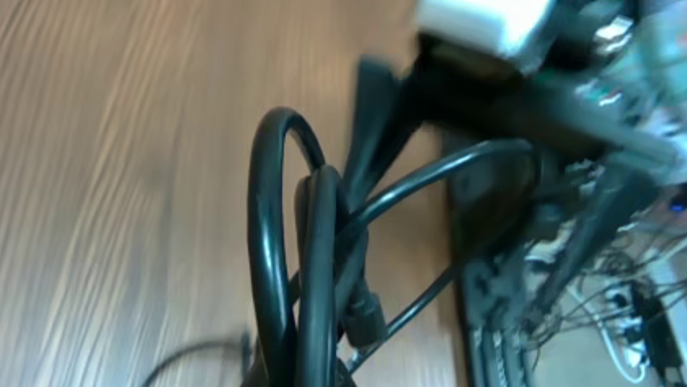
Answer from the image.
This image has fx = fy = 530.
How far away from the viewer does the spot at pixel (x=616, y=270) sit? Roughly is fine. Approximately 1.73 m.
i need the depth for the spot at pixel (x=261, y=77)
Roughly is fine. Approximately 0.60 m.
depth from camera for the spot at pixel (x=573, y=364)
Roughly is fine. Approximately 1.54 m.
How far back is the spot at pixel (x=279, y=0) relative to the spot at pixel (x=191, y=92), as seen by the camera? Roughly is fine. Approximately 0.11 m.
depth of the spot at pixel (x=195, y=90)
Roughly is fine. Approximately 0.57 m.
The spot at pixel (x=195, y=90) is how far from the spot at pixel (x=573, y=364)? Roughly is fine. Approximately 1.40 m.
